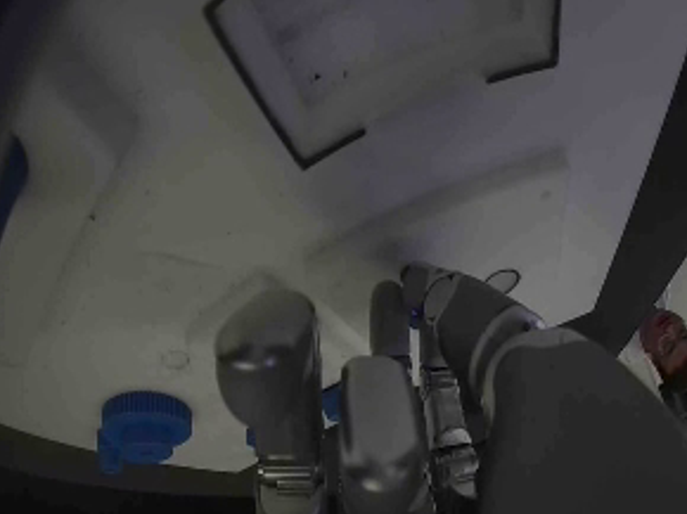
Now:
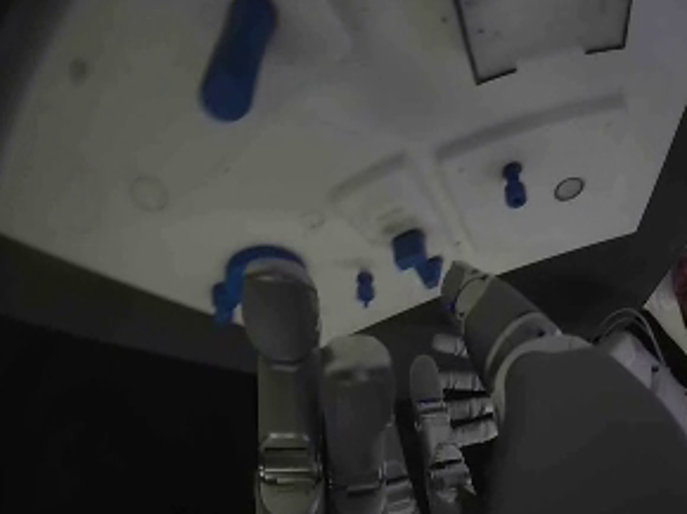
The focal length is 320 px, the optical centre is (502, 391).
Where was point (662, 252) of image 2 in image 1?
[626, 317]
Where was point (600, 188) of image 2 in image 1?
[542, 275]
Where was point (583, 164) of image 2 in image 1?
[516, 251]
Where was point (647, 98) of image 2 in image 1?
[599, 150]
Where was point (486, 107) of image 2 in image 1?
[357, 195]
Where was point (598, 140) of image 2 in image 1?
[532, 217]
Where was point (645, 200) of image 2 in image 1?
[601, 276]
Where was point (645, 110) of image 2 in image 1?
[597, 167]
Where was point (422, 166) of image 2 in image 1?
[290, 286]
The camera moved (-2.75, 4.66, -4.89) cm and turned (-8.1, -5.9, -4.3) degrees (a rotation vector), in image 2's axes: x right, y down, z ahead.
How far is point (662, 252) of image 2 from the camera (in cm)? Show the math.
Match in image 1: (626, 317)
Lens distortion: too large to triangulate
Depth ≈ 36.8 cm
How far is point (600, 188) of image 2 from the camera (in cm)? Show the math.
Match in image 1: (542, 275)
Lens distortion: too large to triangulate
Depth ≈ 21.9 cm
